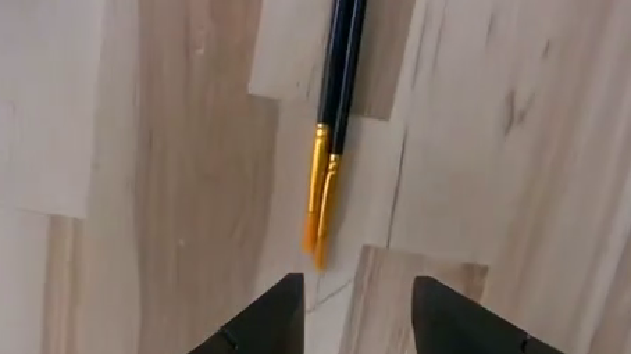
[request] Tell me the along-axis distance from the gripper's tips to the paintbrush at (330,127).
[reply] That'd be 0.042 m.
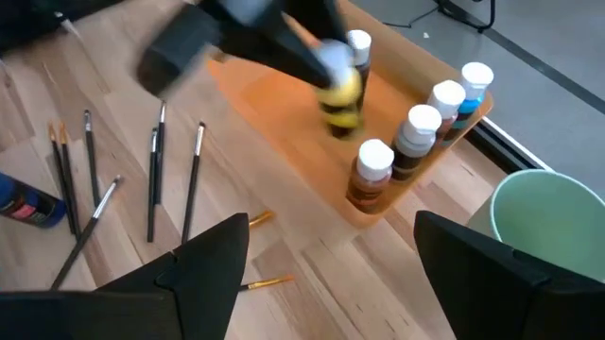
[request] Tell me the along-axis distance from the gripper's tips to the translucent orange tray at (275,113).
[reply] That'd be 0.283 m.
